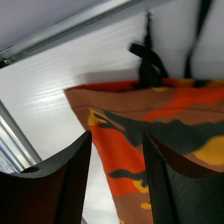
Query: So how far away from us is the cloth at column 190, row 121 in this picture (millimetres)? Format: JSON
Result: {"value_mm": 163}
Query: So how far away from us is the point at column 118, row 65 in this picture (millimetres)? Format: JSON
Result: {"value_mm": 180}
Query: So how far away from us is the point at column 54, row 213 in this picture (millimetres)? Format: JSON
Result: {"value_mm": 68}
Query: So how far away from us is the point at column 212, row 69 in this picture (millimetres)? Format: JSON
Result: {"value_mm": 150}
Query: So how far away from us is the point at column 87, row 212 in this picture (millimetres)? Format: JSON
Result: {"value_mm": 370}
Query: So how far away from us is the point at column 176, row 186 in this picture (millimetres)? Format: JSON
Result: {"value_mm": 66}
